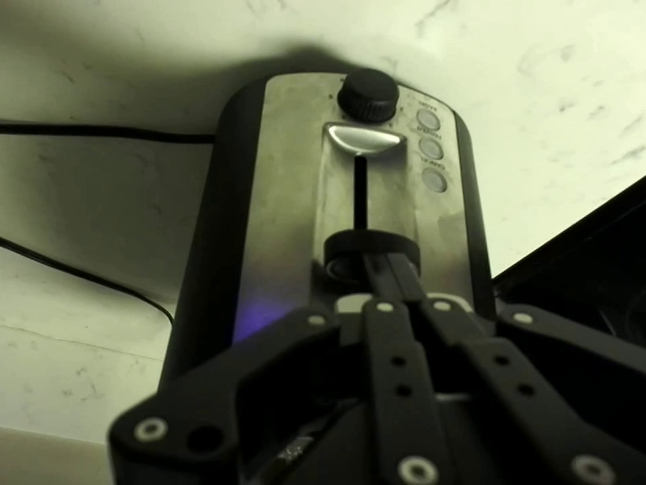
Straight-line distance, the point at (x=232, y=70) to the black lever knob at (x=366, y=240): 6 inches.
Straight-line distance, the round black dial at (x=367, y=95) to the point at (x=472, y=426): 7 inches.
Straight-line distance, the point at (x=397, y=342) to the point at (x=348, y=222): 5 inches.
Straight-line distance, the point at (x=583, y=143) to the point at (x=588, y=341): 9 inches.
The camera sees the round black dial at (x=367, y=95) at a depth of 9 inches.
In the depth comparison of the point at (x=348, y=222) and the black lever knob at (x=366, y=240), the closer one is the black lever knob at (x=366, y=240).
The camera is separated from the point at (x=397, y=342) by 4 inches.
